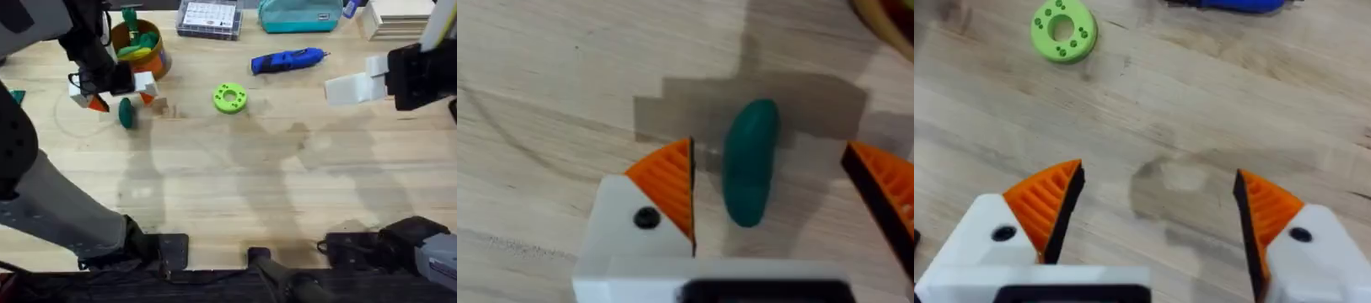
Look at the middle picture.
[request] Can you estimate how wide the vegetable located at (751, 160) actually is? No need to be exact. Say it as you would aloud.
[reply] three centimetres
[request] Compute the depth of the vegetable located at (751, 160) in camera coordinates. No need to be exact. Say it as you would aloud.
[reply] twenty centimetres
